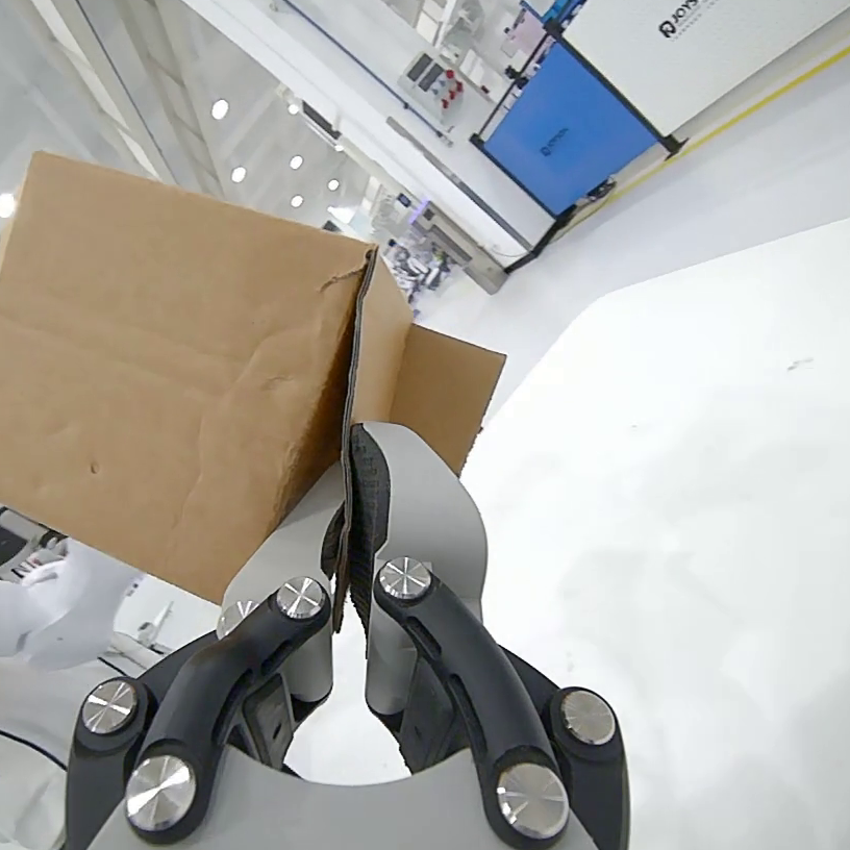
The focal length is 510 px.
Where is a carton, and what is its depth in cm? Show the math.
Position in the image: (181, 358)
Edges: (117, 557), (274, 218)
Apparent size = sqrt((274 - 117)**2 + (557 - 218)**2) = 374 px
Physical size ~ 8.5 cm
Distance from the camera = focal length * physical size / apparent size = 510 * 8.5 / 374 = 11.6 cm
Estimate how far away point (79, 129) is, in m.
4.169
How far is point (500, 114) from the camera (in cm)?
372.3
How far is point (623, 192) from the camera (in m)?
3.448
